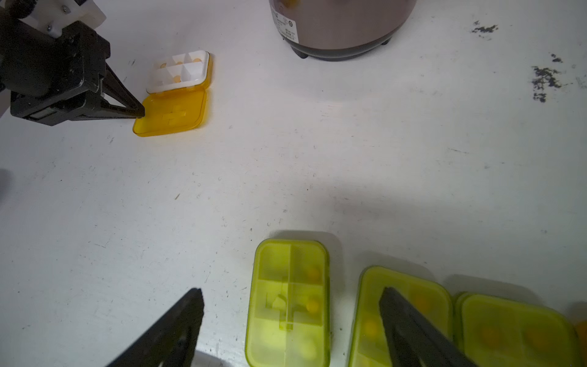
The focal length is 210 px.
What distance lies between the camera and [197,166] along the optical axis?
10.40 inches

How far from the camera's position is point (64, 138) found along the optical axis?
0.326 meters

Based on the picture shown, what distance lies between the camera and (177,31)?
37.7 centimetres

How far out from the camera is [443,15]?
0.928 ft

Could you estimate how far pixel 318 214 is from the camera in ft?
0.712

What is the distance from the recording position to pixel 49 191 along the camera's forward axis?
11.51 inches

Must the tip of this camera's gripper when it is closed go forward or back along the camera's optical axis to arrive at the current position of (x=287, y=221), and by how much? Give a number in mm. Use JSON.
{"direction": "forward", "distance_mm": 125}

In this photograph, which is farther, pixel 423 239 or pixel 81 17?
pixel 81 17

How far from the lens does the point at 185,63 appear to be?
311 millimetres

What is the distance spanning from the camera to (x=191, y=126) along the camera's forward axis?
281 millimetres

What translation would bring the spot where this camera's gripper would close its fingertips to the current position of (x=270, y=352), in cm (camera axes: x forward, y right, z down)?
(7.0, -1.8, 7.7)

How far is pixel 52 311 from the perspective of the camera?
0.229m

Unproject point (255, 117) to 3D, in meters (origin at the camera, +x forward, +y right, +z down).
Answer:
(0.276, -0.049, -0.080)

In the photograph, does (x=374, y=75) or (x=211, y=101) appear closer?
(x=374, y=75)

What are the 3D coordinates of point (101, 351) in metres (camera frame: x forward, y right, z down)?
(0.206, -0.190, 0.159)

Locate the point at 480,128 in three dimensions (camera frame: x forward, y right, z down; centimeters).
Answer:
(21.9, 20.2, -5.2)

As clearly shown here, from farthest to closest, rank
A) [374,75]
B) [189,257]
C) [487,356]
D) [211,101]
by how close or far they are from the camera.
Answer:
1. [211,101]
2. [374,75]
3. [189,257]
4. [487,356]

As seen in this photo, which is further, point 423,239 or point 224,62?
point 224,62

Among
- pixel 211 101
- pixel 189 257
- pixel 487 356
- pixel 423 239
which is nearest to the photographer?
pixel 487 356

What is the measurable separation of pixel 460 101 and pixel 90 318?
46.3 cm

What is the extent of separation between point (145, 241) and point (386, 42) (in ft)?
1.270

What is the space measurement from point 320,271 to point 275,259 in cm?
4.2

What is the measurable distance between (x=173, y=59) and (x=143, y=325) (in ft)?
1.087

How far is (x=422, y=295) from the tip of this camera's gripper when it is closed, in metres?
0.128

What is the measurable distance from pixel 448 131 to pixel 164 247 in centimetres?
33.7

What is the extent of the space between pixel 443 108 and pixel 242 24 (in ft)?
1.085

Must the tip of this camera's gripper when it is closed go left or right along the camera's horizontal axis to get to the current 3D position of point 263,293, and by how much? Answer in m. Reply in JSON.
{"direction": "left", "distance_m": 0.025}
